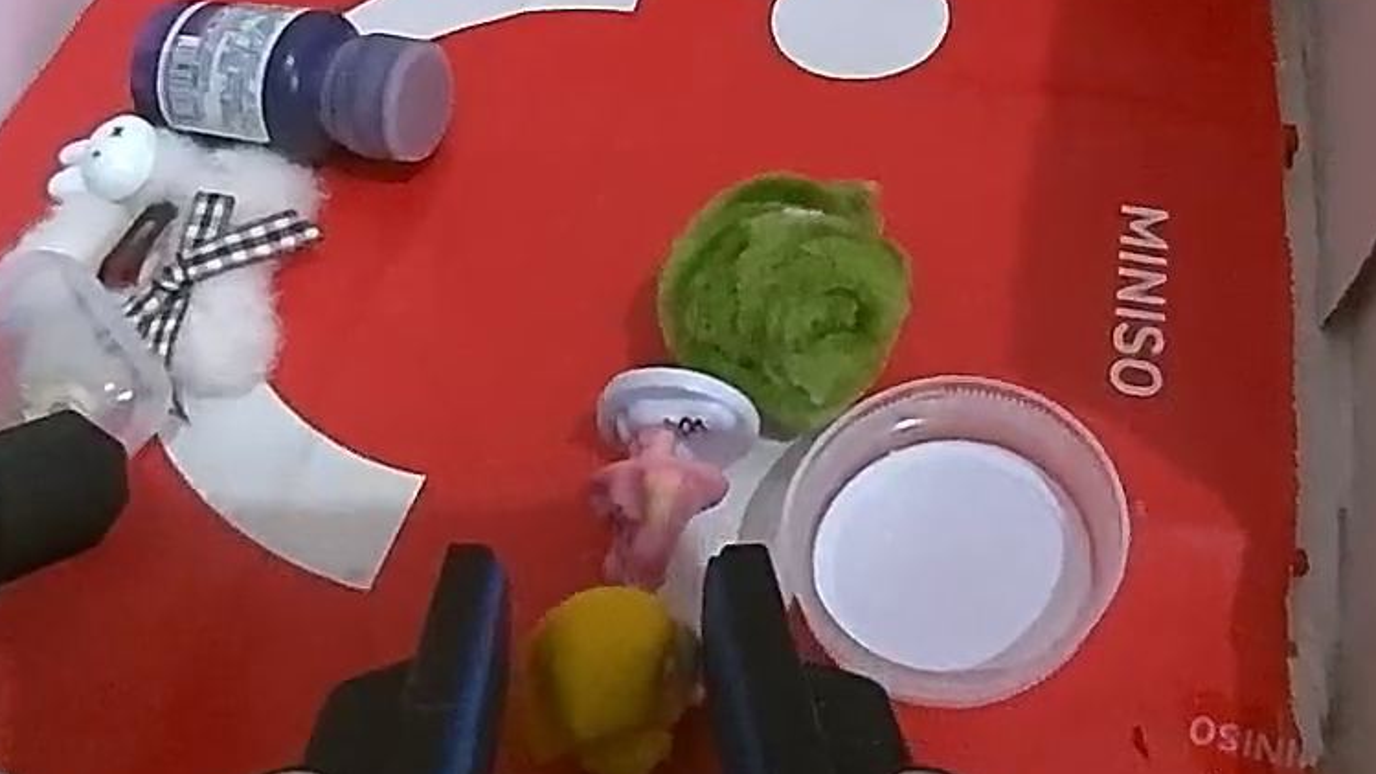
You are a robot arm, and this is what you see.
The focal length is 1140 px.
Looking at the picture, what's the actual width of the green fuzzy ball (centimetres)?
3.2 cm
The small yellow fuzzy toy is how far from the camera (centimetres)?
11.8 cm
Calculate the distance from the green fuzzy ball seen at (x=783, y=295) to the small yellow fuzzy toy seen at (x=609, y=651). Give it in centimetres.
4.7 cm
